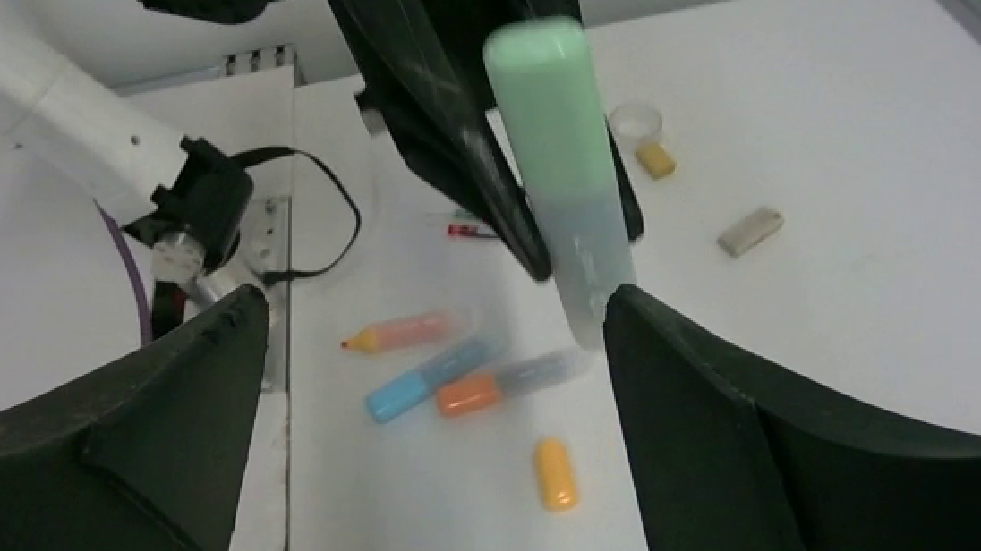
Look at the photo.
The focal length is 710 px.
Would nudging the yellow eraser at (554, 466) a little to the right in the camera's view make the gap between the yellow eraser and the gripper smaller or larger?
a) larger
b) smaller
a
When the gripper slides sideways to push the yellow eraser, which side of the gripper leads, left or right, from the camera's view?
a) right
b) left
a
